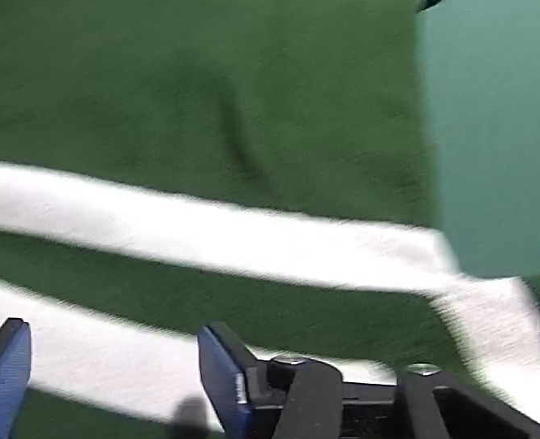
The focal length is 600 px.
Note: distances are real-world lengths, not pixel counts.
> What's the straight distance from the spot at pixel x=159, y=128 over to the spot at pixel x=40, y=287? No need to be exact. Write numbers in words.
nine centimetres
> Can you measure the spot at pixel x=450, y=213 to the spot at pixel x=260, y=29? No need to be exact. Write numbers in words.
fourteen centimetres
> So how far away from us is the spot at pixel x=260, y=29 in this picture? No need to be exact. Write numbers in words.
thirty-one centimetres
